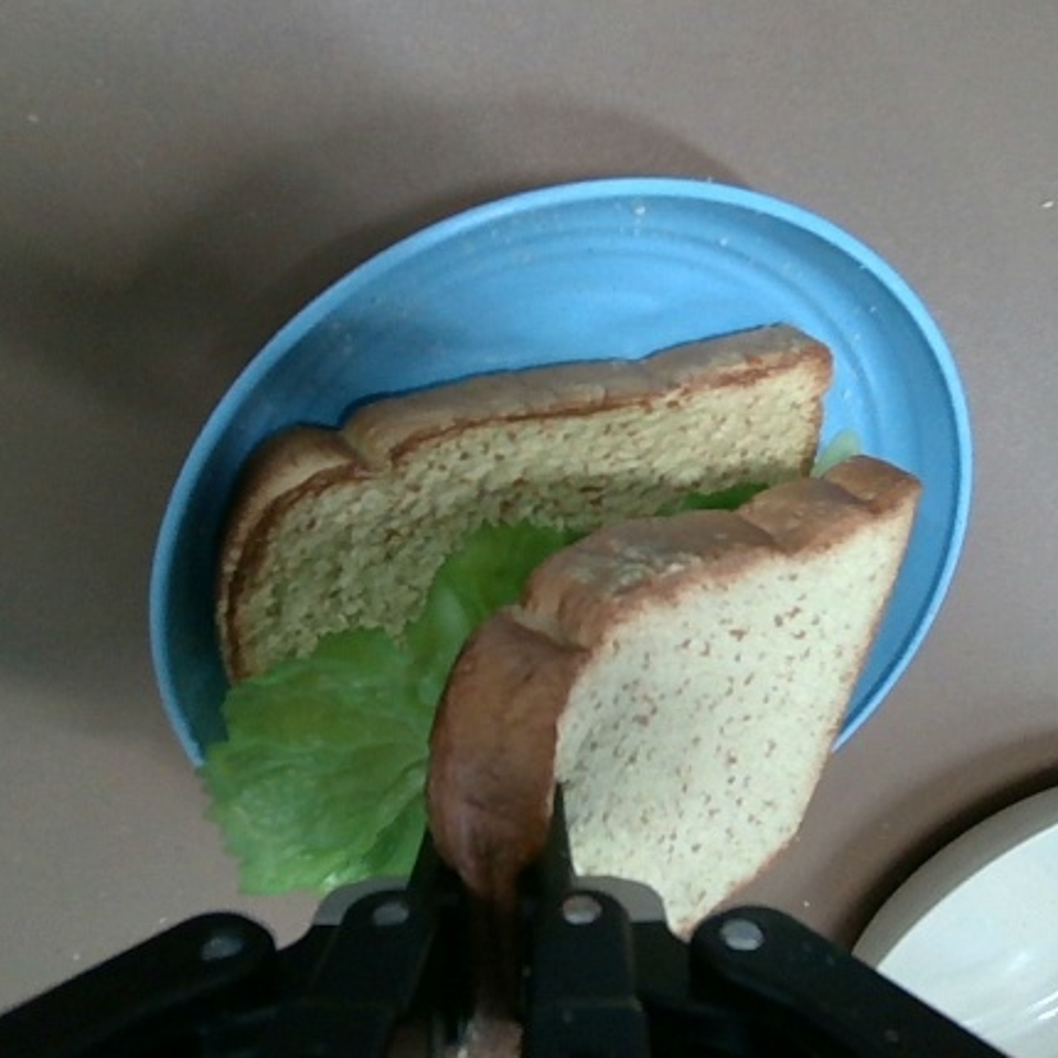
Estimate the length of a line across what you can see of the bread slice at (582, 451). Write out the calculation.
Real size ≈ 14.0 cm
Endpoints: (220, 572), (830, 369)
Size in the image = √((830 - 220)² + (572 - 369)²) = 643 px
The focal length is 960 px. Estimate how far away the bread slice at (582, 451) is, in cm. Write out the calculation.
Depth = focal length · real size / size in the image = 960 · 14.0 / 643 = 20.9 cm
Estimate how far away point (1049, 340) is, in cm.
26.0
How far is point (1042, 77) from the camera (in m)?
0.220
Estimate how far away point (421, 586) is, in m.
0.210
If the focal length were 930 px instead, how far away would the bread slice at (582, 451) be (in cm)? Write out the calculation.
Depth = focal length · real size / size in the image = 930 · 14.0 / 643 = 20.2 cm
